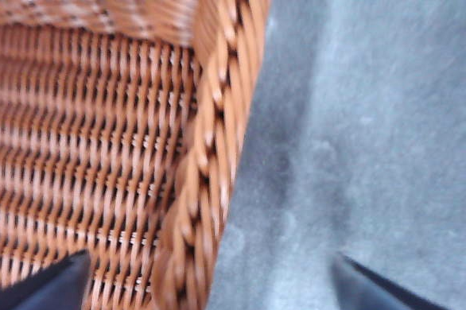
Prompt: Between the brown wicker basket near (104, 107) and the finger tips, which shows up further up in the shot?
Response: In the shot, the brown wicker basket near (104, 107) appears further up.

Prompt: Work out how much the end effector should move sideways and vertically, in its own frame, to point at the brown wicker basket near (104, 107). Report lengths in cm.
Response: The gripper should go 5.4 cm to the left and 4.7 cm up.

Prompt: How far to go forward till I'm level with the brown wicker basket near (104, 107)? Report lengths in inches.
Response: The brown wicker basket near (104, 107): 2.4 in.

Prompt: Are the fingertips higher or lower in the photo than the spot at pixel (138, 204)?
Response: The fingertips are lower in the photo.

